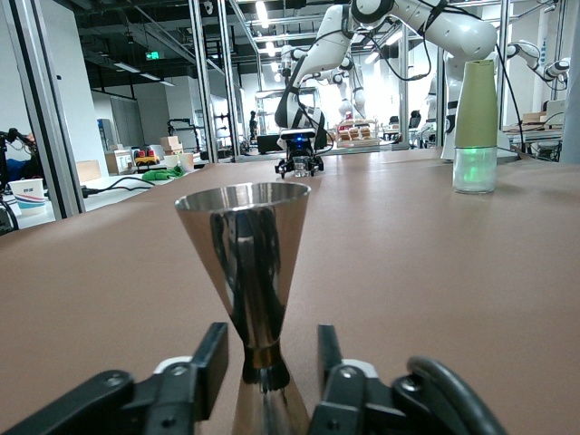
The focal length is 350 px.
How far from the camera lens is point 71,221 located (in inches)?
26.88

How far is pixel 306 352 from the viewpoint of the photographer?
0.732ft

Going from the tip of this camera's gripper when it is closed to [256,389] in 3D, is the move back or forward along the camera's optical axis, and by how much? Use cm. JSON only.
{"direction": "back", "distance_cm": 2.3}

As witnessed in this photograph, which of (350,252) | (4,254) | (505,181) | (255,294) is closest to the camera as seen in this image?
(255,294)

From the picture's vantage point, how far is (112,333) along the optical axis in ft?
0.870

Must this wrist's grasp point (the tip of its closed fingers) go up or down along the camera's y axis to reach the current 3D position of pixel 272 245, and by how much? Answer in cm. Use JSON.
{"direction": "up", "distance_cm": 5.5}

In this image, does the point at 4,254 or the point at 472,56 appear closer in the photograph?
the point at 4,254

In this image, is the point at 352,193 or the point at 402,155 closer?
the point at 352,193

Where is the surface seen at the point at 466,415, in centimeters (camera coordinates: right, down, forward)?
(4.4, 4.9, 8.8)

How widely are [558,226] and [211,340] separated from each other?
45.5 centimetres

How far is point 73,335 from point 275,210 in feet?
0.795

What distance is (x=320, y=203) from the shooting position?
0.675 meters

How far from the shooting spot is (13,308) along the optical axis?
1.053 feet

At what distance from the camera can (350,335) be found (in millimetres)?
237

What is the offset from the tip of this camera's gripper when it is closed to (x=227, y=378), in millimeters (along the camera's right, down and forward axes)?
(-28, 30, 40)

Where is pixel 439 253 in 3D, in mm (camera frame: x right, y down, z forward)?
(155, 34, 369)

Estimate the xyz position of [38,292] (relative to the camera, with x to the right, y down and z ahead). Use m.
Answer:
(-0.259, 0.072, 0.355)

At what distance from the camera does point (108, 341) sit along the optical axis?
0.254m

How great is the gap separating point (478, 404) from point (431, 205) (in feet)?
1.742

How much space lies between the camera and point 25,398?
0.663 feet

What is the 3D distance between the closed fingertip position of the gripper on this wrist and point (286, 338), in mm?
78

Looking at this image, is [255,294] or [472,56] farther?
[472,56]

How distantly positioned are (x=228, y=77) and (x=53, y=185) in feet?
6.105

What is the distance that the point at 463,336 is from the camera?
22.5 cm

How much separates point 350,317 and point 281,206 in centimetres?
17.4

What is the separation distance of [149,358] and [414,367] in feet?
0.601

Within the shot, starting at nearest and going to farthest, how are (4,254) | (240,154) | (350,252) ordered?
(350,252)
(4,254)
(240,154)
